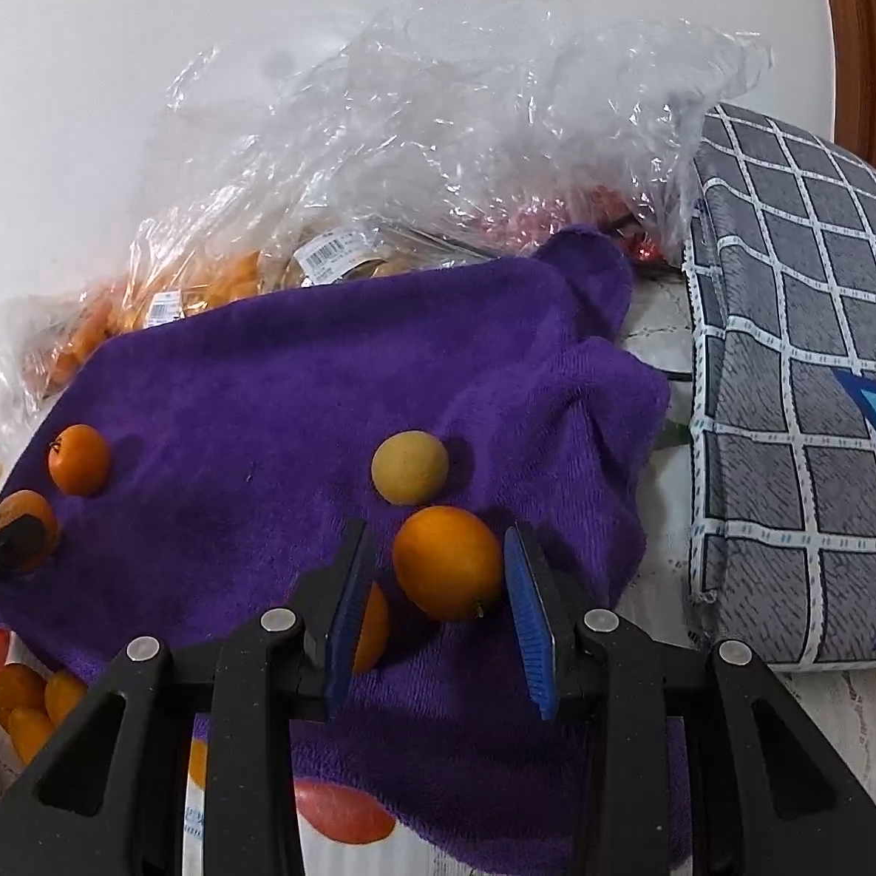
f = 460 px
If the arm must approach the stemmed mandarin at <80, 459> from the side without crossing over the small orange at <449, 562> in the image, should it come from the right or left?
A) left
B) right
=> A
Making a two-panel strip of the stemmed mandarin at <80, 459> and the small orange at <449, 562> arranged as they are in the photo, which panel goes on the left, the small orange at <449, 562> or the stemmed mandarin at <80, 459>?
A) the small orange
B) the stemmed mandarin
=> B
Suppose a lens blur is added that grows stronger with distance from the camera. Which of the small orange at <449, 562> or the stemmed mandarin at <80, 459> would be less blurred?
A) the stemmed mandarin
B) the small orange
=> B
